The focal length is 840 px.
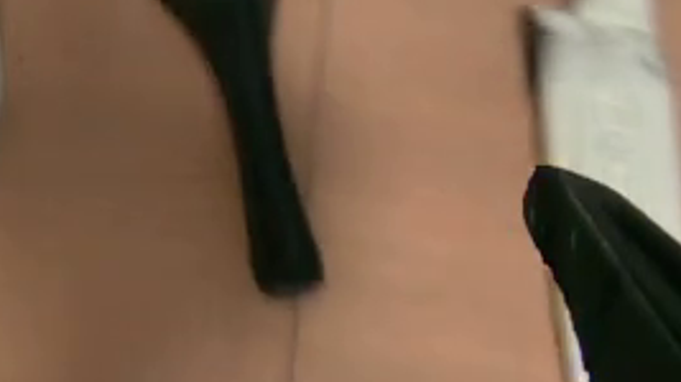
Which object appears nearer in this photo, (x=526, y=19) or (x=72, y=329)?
(x=72, y=329)

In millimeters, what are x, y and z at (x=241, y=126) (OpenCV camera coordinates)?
(-36, -23, 301)

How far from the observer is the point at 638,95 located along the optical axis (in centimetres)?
35.0

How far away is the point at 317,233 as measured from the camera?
12.00 inches

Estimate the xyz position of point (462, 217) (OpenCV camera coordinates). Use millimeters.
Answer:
(42, 10, 321)

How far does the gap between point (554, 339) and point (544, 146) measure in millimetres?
75

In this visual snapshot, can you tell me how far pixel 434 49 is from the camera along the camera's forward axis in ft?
1.18

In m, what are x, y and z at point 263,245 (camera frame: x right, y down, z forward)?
(-0.027, 0.019, 0.286)

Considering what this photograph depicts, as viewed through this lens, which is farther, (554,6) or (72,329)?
(554,6)

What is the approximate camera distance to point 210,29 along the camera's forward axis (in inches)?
12.36

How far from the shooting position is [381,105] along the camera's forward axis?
339 mm

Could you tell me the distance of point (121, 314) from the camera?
0.27 metres

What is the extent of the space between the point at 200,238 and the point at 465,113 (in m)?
0.12

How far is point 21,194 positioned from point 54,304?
44mm

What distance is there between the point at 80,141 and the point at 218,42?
0.06 metres

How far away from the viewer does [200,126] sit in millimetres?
315

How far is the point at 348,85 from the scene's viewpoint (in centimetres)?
34.0

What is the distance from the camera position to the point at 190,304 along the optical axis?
0.28 m

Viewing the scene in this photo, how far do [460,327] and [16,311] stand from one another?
15.1cm

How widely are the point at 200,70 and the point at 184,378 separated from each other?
0.409 ft
